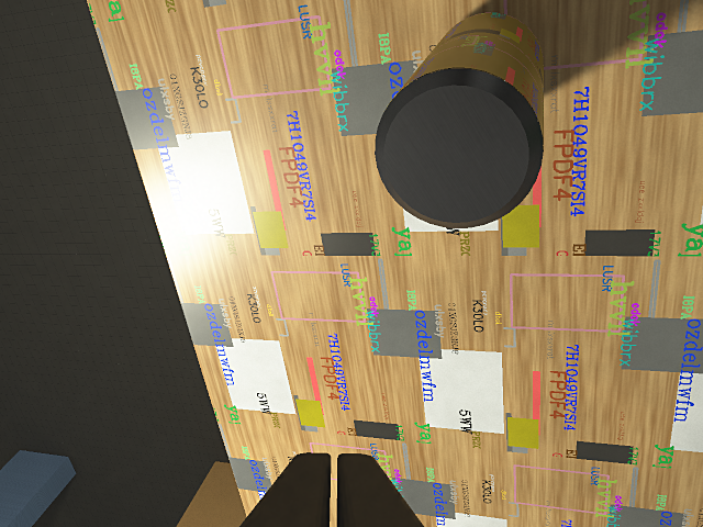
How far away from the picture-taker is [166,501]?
2020 mm

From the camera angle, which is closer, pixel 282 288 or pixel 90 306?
pixel 282 288

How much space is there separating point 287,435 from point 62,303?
144.3cm

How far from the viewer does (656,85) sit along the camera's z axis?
0.288 m

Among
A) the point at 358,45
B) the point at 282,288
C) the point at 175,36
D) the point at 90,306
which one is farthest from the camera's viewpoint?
the point at 90,306

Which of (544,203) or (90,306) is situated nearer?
(544,203)

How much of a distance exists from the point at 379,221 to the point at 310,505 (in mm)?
279

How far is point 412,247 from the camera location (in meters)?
0.364

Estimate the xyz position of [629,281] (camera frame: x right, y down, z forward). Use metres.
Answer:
(0.153, 0.010, 0.338)

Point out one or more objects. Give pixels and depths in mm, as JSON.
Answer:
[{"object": "can", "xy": [467, 125], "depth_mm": 186}]

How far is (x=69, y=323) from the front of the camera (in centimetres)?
172.4

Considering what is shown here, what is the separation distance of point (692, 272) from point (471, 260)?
114 mm

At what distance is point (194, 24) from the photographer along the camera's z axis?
33.3cm

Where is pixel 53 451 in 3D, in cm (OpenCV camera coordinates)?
(-103.0, 65.1, 206.4)

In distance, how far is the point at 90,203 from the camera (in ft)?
4.889

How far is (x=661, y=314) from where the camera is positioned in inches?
13.49

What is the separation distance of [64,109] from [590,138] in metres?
1.356

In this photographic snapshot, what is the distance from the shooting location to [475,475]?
43.9 centimetres
